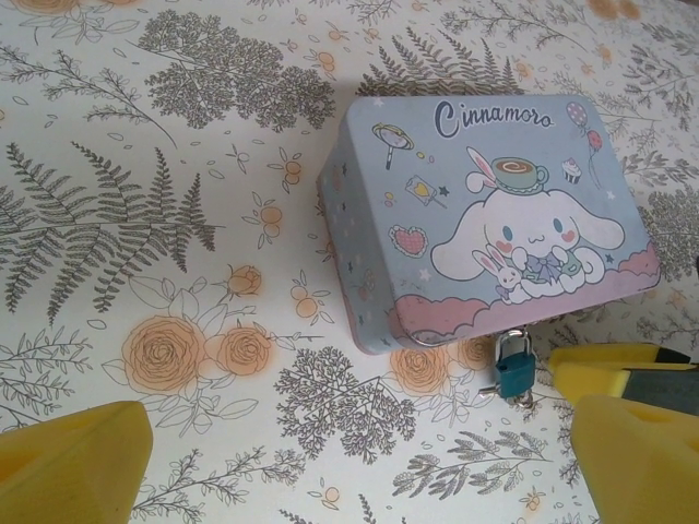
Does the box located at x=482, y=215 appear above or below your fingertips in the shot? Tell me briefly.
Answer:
In the shot, the box located at x=482, y=215 is above the fingertips.
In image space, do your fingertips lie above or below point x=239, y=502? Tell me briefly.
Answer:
The fingertips appear above point x=239, y=502 in the photo.
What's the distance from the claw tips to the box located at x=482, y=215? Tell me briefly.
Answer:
15.0 cm.
